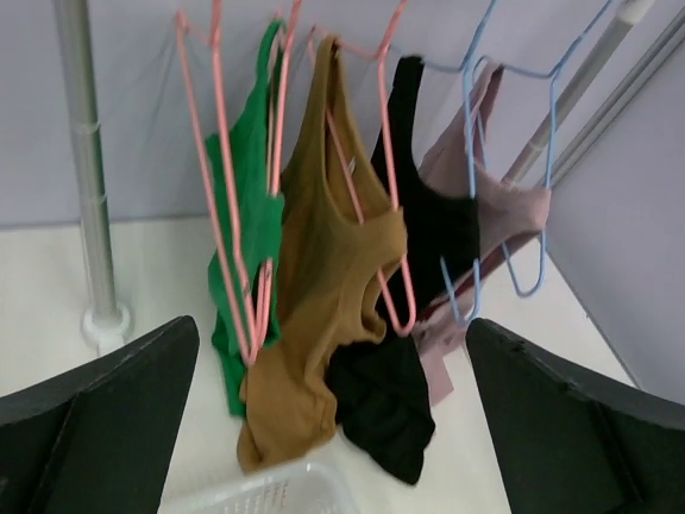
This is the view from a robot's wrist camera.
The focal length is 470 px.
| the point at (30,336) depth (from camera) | 57.4 cm |
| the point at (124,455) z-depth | 9.6 cm |
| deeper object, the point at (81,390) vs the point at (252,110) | The point at (252,110) |
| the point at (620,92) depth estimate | 84.1 cm |
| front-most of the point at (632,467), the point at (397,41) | The point at (632,467) |
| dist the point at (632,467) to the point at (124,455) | 9.4 cm |
